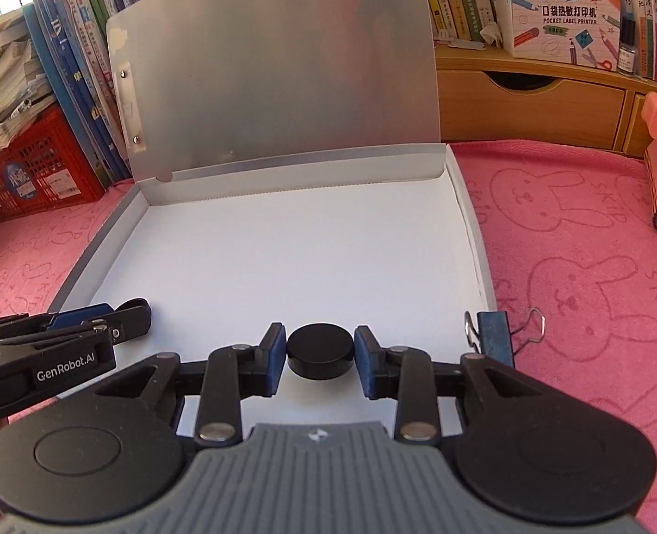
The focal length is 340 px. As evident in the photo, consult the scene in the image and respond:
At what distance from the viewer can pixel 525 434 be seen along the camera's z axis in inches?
2.04

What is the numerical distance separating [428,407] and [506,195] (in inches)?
9.14

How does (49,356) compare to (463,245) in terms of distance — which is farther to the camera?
(463,245)

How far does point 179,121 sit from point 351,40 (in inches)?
6.99

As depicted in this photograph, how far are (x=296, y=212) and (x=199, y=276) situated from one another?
3.53 inches

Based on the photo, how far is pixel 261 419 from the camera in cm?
16.7

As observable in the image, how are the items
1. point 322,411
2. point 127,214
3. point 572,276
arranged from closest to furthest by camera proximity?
point 322,411 < point 572,276 < point 127,214

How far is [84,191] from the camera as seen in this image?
36.4 centimetres

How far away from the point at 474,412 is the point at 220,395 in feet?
0.19

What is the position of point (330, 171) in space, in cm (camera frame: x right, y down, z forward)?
(0.2, -7.7, 27.1)

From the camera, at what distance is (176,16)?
0.23m

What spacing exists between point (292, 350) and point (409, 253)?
4.35 inches

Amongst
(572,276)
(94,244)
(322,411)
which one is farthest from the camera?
(94,244)

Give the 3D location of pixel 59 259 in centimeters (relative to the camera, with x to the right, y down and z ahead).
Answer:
(-30.1, -0.4, 30.1)

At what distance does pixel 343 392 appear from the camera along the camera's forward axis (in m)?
0.17

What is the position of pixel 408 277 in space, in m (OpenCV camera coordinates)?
(0.049, 0.007, 0.206)

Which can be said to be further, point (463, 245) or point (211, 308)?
point (211, 308)

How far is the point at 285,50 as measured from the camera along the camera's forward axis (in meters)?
0.24

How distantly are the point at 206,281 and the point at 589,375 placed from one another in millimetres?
256

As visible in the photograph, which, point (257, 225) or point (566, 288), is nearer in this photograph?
point (566, 288)

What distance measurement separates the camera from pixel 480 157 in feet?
0.92

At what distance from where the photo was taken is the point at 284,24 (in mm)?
226

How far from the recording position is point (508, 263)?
205 millimetres
